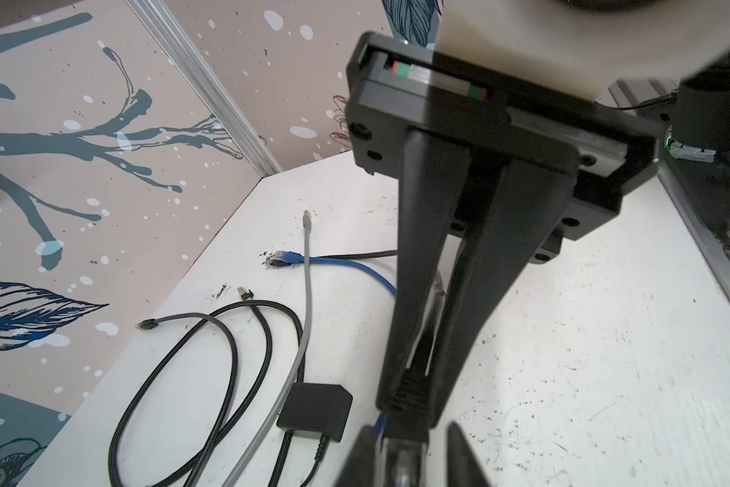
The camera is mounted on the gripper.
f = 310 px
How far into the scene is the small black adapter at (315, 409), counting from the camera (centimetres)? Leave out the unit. 24.4
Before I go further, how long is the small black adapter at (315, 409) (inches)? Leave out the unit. 2.1
